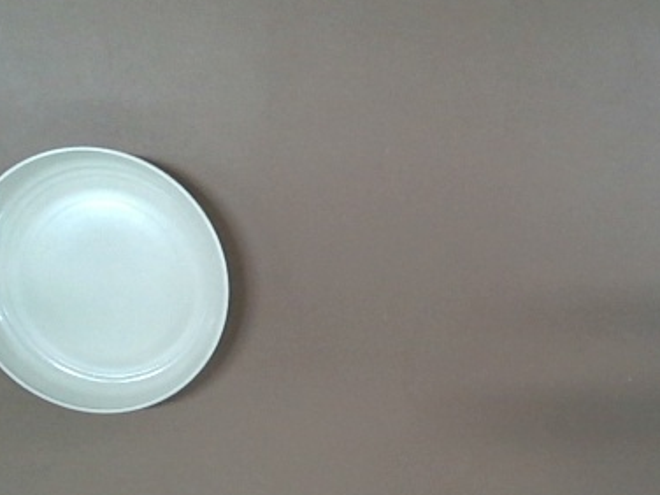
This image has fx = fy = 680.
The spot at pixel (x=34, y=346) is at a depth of 21.2 inches.
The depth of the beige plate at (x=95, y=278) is 20.9 inches.
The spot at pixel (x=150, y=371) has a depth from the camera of 20.9 inches.
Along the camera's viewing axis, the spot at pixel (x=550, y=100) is 19.2 inches out.
